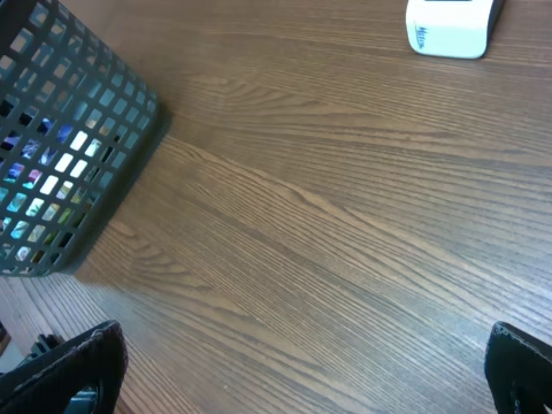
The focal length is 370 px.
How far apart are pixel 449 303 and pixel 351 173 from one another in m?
0.18

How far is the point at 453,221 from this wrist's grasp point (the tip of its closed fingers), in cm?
31.8

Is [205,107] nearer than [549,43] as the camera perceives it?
No

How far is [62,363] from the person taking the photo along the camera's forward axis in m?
0.08

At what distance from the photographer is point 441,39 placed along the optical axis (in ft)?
1.33

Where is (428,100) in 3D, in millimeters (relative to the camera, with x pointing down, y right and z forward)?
(-124, 177, 420)

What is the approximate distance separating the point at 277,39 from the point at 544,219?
452 millimetres

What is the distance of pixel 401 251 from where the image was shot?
1.243 ft

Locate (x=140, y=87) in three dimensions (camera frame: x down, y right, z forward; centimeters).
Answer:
(-18.0, -20.2, 57.5)

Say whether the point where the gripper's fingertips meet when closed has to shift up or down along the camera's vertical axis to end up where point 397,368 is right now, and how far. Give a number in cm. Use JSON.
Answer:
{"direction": "down", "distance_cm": 11.9}

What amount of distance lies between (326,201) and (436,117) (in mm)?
158

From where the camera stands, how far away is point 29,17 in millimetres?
431

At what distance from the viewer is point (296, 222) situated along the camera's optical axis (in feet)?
1.50

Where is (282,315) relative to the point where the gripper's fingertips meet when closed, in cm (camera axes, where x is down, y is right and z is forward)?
(8.9, 0.1, 33.0)

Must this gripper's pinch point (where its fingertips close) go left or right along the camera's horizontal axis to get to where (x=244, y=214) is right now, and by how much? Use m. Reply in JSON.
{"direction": "left", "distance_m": 0.048}

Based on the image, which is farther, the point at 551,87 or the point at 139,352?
the point at 139,352

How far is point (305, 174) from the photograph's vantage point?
47.2 centimetres

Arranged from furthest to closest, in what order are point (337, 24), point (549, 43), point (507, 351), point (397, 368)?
point (337, 24) > point (549, 43) > point (397, 368) > point (507, 351)

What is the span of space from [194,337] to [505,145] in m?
0.42

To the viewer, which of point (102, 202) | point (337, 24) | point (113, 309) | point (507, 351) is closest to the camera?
point (507, 351)

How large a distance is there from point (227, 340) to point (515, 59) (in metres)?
0.46

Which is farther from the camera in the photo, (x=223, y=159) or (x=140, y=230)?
(x=140, y=230)

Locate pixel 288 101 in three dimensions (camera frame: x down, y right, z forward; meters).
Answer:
(-0.150, 0.018, 0.530)

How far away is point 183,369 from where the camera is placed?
0.47 meters

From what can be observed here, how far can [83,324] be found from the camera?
0.59 m

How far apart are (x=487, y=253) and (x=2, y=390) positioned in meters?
0.37

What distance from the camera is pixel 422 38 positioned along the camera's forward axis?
0.42 metres
